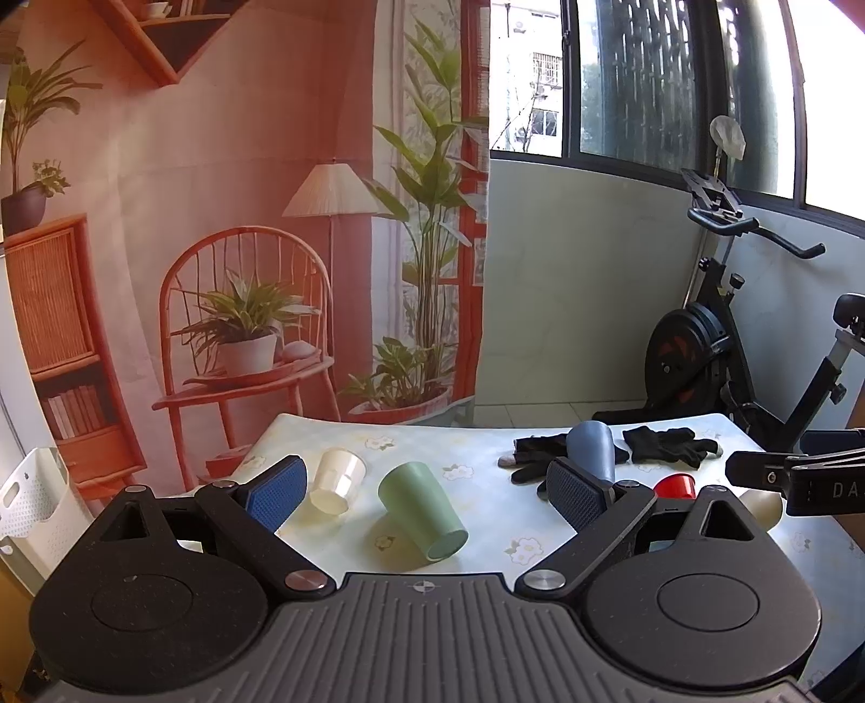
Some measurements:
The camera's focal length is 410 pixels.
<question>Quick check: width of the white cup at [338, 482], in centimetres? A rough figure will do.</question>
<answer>5</answer>
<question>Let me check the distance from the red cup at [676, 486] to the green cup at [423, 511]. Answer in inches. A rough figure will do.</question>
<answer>13</answer>
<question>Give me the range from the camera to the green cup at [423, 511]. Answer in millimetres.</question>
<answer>406</answer>
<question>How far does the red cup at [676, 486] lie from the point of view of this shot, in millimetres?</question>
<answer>420</answer>
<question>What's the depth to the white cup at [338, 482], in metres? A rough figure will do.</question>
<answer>0.45</answer>
